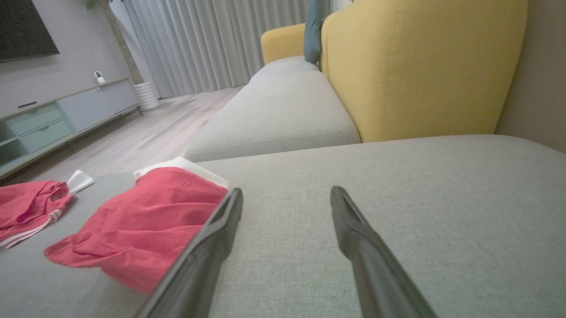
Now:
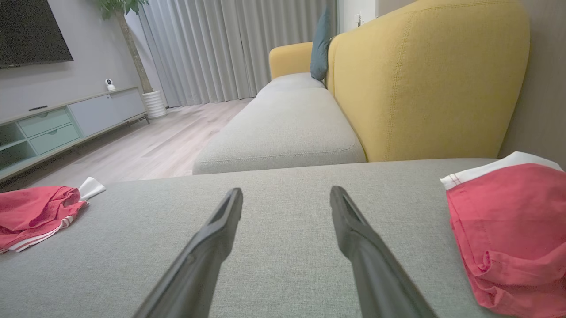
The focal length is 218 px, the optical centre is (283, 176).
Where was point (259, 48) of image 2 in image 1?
[251, 33]
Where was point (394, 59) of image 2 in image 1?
[385, 33]
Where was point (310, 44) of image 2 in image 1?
[303, 25]
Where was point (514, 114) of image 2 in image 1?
[511, 87]
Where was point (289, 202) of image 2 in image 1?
[279, 185]
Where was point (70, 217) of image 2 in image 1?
[58, 211]
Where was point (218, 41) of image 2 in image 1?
[208, 26]
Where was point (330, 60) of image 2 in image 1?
[323, 41]
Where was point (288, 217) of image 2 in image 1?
[277, 201]
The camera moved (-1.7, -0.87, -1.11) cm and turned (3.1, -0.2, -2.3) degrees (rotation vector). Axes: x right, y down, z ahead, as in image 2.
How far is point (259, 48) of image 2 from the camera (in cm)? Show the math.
Same point in image 1: (251, 33)
Lens distortion: small
Without the rotation = (251, 33) rotated by (-3.1, 0.2, 2.3) degrees = (258, 48)
Parallax in x = 258 - 259 = -1 px, too small to triangulate
Depth ≈ 341.2 cm
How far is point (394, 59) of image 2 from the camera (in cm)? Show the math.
Same point in image 1: (385, 33)
Lens distortion: small
Without the rotation = (385, 33) rotated by (-3.1, 0.2, 2.3) degrees = (388, 53)
Parallax in x = 388 - 394 = -6 px, too small to triangulate
Depth ≈ 48.3 cm
